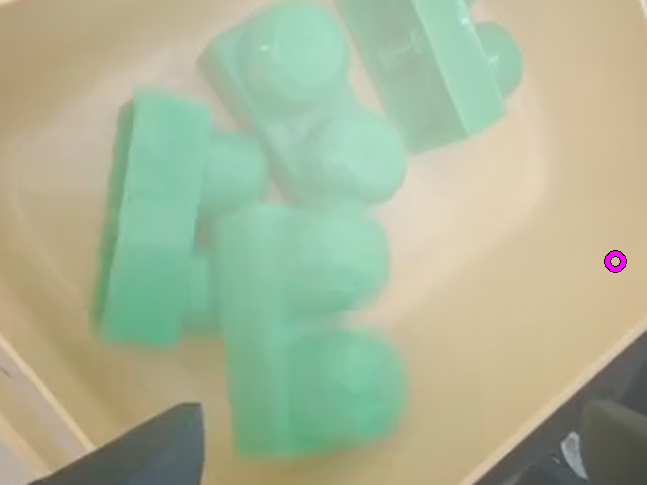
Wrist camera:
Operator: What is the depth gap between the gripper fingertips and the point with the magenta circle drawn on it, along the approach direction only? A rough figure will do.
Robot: about 0.07 m
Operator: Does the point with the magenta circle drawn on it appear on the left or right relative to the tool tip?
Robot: right
